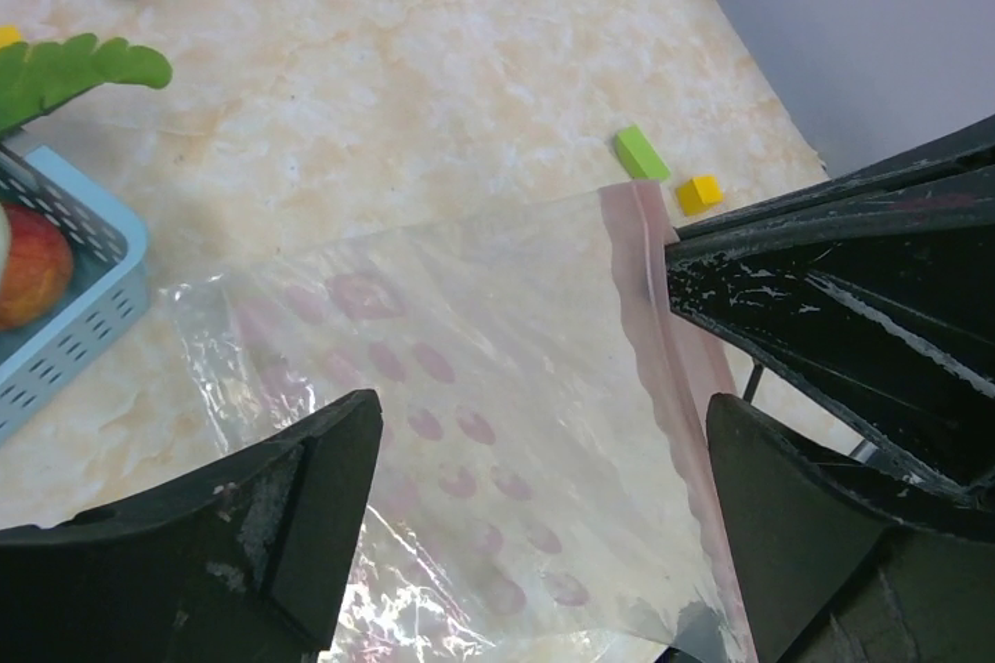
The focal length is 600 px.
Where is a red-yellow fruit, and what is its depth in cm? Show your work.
Pixel: (39, 268)
Edge pixels: (24, 324), (42, 216)
Apparent size = sqrt((42 - 24)**2 + (324 - 216)**2) = 109 px
Actual size ~ 5.3 cm
Depth = focal length * actual size / apparent size = 600 * 5.3 / 109 = 29.2 cm
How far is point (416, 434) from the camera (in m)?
0.38
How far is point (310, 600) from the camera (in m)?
0.10
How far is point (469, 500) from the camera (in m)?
0.38
